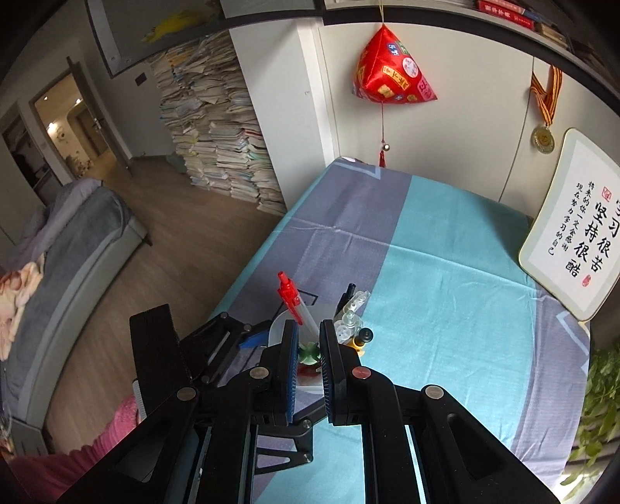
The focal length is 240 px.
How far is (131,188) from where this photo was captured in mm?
1920

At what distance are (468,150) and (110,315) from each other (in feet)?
5.693

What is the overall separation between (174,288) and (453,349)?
1.142 m

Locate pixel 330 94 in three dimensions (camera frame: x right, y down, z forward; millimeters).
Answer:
(62, -475, 539)

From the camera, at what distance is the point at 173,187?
5.308 ft

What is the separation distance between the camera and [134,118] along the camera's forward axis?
1.768 metres

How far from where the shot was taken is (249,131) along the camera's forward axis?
0.871 metres

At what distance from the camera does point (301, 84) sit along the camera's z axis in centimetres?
49.4

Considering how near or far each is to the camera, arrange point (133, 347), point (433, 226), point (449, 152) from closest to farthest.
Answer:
point (133, 347), point (433, 226), point (449, 152)

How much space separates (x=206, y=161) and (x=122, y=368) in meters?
1.211

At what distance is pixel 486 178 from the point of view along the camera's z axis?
0.473m

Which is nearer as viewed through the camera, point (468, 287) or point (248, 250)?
point (468, 287)

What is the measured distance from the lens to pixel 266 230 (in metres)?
1.127

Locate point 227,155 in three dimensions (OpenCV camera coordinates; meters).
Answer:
(-0.402, -0.547, 1.056)

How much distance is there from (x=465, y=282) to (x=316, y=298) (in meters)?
0.203

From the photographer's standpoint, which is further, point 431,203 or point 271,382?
point 431,203

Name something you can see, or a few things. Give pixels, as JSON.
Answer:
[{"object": "grey bed", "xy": [73, 240]}, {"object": "open doorway", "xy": [73, 128]}, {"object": "framed calligraphy board", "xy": [573, 232]}]

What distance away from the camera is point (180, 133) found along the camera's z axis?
43.38 inches
